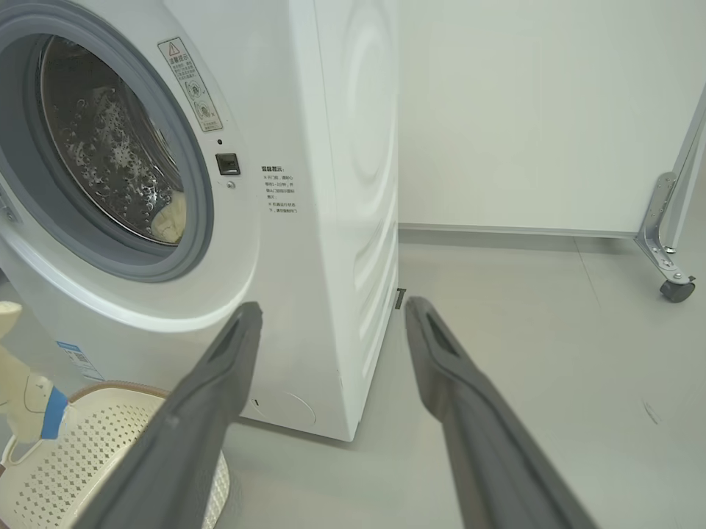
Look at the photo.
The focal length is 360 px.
Query: Report the depth difference of the castor at pixel (675, 287) with respect to the basket at pixel (87, 455).
Result: 23.1 cm
Query: Report the depth difference of the surface at (404, 35) with respect to the surface at (357, 82).
Result: 35.7 cm
Query: Report the depth difference of the surface at (621, 362) with respect to the surface at (321, 180).
Result: 34.5 cm
